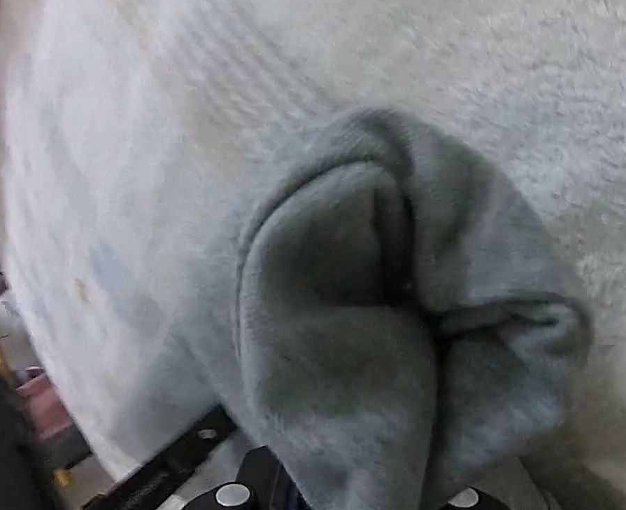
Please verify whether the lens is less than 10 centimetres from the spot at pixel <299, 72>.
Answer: No
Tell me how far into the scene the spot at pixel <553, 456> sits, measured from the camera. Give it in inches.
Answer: 5.1
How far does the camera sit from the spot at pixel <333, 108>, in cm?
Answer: 14.7
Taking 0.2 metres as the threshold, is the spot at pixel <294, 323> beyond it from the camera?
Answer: No
